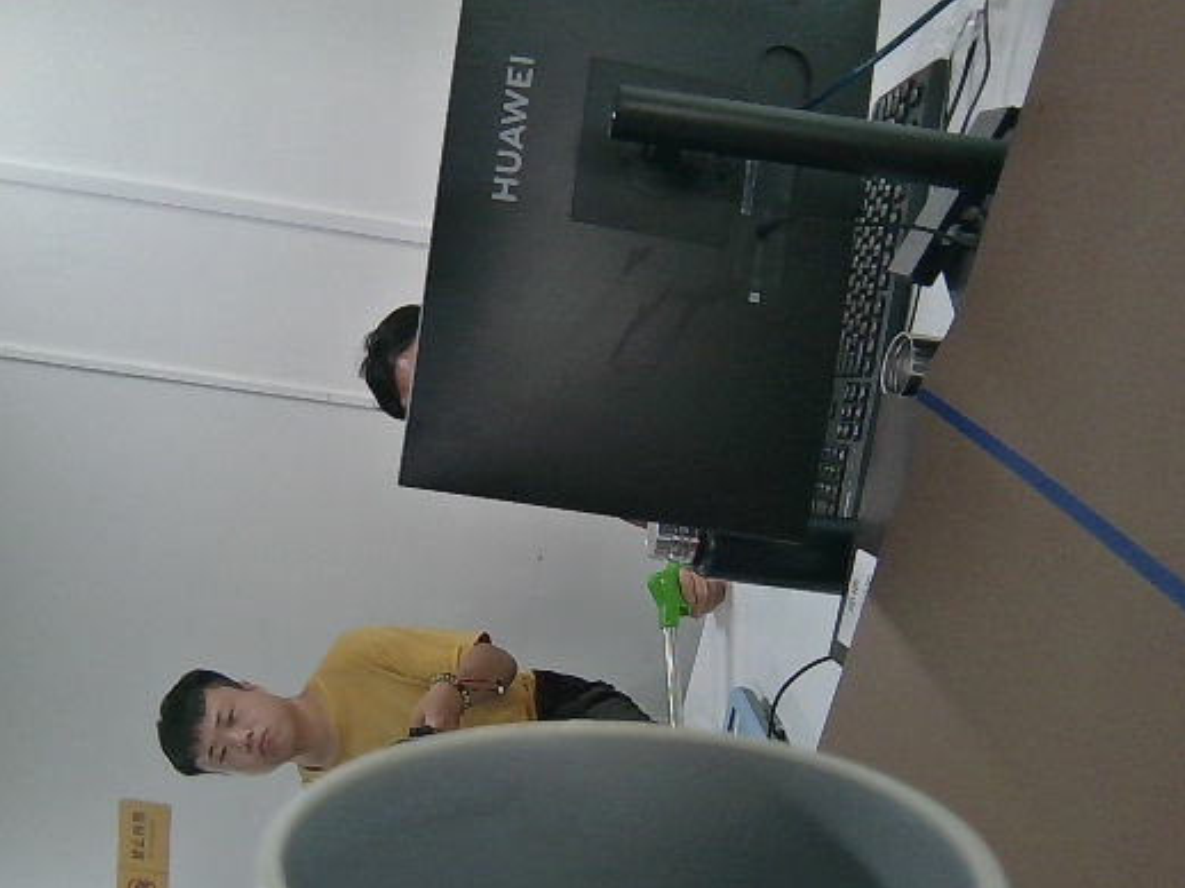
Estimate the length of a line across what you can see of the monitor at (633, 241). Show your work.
Physical size ≈ 31.3 cm
Edge pixels: (436, 215), (846, 269)
Apparent size = sqrt((846 - 436)^2 + (269 - 215)^2) = 414 px
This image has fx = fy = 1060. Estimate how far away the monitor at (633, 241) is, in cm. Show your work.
Distance from the camera = focal length * physical size / apparent size = 1060 * 31.3 / 414 = 80.1 cm
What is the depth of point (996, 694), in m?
0.583
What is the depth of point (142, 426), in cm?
269.5
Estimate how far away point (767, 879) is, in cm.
14.7
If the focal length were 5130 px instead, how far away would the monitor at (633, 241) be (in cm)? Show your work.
Distance from the camera = focal length * physical size / apparent size = 5130 * 31.3 / 414 = 387.8 cm
